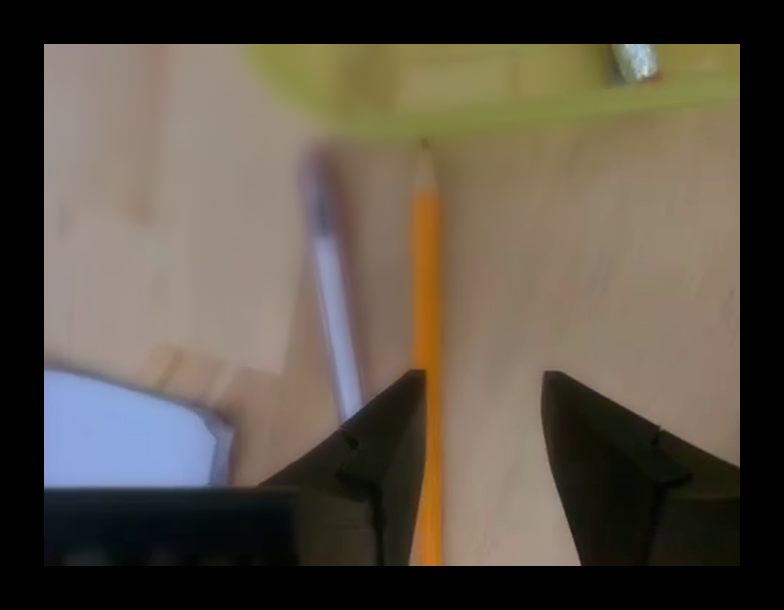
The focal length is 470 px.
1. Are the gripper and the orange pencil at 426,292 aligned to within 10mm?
Nope.
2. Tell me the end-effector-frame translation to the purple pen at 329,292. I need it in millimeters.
Left by 43mm; up by 14mm; forward by 28mm.
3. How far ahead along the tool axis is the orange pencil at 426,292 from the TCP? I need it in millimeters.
24mm.
